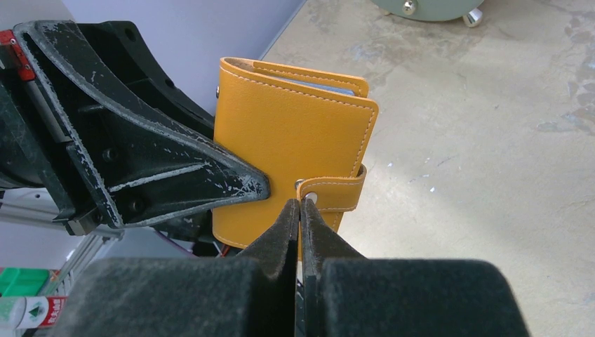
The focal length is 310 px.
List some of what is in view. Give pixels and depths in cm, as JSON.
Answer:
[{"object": "cover", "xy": [288, 140], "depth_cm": 14.8}]

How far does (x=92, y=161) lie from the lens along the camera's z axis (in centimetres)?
14.2

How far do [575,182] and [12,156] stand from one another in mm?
483

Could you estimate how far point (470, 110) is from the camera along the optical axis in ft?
1.363

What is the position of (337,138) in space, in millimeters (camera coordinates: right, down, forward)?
(16, -16, 144)

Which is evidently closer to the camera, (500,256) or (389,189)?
(500,256)

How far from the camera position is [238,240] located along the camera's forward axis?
18.1cm

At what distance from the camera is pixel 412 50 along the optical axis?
493 mm

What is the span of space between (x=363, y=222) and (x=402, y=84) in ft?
0.746

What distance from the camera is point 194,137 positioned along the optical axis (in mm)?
148

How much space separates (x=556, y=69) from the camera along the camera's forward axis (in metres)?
0.376

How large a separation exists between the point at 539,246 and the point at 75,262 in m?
1.094

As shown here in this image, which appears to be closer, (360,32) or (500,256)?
(500,256)

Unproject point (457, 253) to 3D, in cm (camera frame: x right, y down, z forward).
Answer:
(18.9, 9.8, 37.1)

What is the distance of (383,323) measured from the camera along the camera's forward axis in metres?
0.030

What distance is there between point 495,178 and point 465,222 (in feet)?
0.214

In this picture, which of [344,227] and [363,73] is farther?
[363,73]

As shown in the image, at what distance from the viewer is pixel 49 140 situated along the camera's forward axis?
13.9 centimetres
